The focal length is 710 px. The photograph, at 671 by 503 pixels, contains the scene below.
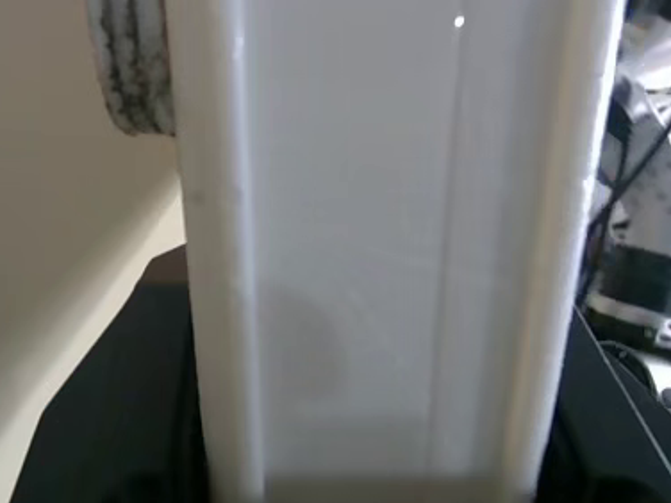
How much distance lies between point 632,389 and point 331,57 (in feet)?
0.142

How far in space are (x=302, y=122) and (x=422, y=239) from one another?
0.044 ft

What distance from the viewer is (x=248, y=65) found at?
0.176 feet

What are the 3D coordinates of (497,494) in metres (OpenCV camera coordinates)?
(0.014, 0.021, 0.062)

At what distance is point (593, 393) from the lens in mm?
68

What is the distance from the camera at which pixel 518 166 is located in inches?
2.23

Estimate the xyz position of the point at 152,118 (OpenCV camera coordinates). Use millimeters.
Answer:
(-16, -12, 60)

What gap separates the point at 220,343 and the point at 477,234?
22 millimetres

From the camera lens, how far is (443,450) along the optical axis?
61mm

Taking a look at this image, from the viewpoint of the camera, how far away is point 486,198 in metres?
0.057

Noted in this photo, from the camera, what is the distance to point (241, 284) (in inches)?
2.21

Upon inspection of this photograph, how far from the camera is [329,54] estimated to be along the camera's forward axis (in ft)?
0.178

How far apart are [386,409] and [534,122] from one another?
1.03 inches

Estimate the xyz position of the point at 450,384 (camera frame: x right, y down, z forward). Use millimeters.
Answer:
(9, 11, 60)

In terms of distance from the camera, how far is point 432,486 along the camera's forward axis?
2.44 inches

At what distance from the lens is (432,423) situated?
2.38 inches

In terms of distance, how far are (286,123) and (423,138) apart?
0.011 m
